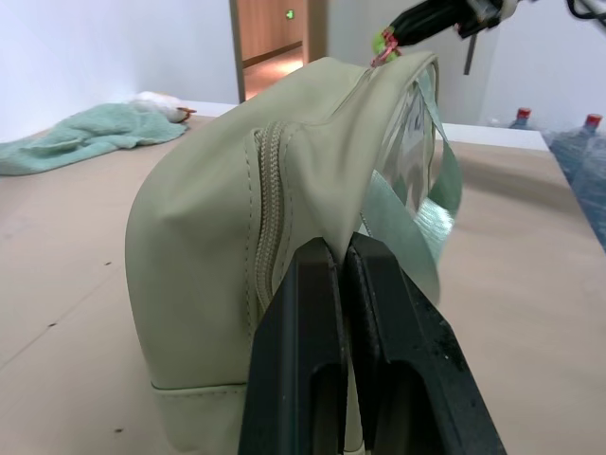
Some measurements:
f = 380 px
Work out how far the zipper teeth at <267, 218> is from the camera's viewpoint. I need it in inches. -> Estimated at 4.2 in.
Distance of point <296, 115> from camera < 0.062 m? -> no
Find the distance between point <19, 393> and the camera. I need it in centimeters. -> 20.7 cm or so.
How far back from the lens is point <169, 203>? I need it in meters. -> About 0.108 m from the camera.
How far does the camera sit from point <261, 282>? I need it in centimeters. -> Looks like 11.4 cm.
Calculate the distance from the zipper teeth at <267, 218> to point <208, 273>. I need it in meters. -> Looks like 0.025 m.
